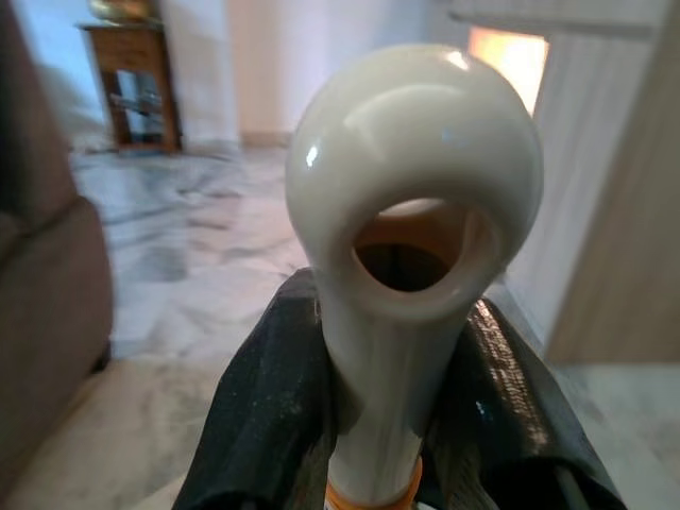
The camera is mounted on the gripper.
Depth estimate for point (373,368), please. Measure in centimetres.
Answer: I'd estimate 6.3 centimetres.
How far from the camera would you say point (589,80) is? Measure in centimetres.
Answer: I'd estimate 96.3 centimetres.
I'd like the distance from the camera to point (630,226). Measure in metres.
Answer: Approximately 0.919 metres.
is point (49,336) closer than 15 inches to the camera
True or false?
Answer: False
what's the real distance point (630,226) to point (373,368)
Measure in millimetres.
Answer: Somewhere around 1052 millimetres.
